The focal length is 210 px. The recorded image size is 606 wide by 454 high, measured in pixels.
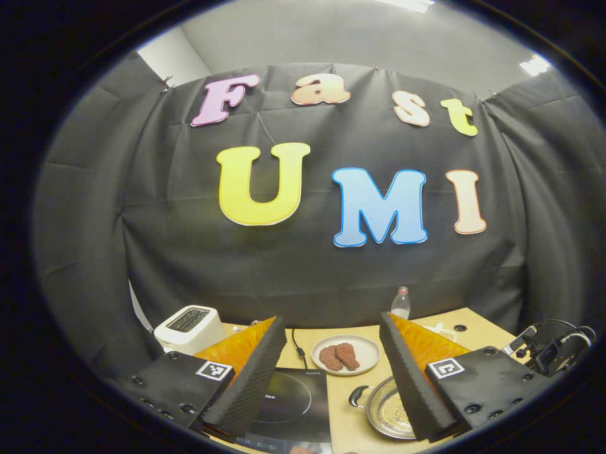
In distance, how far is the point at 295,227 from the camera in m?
0.682

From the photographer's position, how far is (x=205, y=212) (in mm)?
681

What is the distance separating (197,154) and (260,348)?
0.829 metres

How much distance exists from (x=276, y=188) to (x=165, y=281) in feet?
2.216

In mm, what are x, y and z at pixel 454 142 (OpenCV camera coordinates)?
(668, -445, 644)

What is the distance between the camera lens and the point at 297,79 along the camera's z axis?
745 millimetres

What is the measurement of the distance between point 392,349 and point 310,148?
0.718 m

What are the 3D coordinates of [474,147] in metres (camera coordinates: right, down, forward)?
(0.812, -0.454, 0.635)

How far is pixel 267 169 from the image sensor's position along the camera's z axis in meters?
0.688

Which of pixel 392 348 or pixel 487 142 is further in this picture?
pixel 487 142

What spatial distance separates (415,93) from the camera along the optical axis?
691 mm

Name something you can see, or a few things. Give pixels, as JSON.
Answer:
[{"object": "pot", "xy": [389, 413]}]

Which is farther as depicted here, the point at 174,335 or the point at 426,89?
the point at 426,89

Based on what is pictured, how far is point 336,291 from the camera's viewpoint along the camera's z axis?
2.253 ft

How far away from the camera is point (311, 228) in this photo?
67.9 cm

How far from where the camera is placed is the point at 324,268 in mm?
686

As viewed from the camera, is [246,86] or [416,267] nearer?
[416,267]

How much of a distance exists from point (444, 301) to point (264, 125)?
1.110 m
